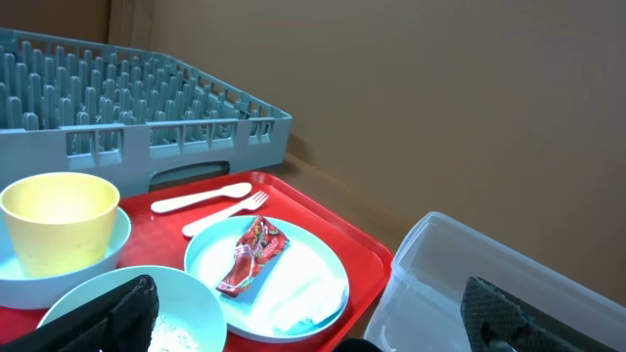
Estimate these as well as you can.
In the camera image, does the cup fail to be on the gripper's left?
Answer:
no
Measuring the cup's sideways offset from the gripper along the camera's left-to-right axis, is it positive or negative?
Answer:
negative
